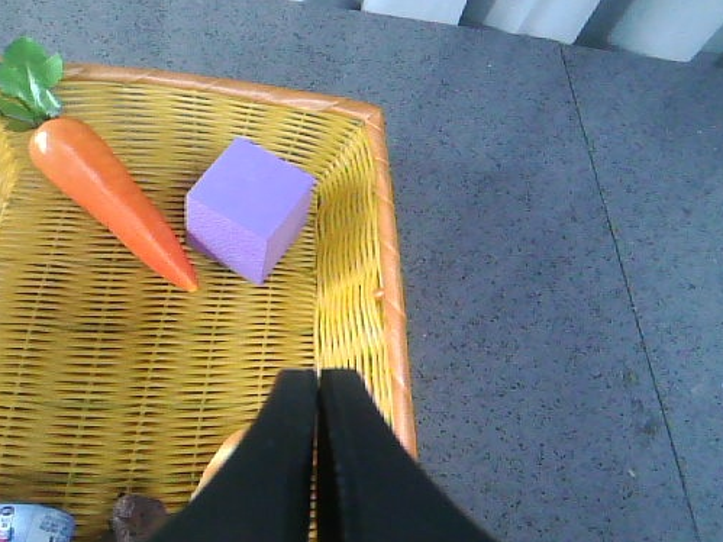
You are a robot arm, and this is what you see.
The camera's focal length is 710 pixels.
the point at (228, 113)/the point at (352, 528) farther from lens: The point at (228, 113)
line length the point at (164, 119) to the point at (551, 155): 330 mm
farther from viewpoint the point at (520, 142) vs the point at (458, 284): The point at (520, 142)
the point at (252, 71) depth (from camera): 584 mm
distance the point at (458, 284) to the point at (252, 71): 244 mm
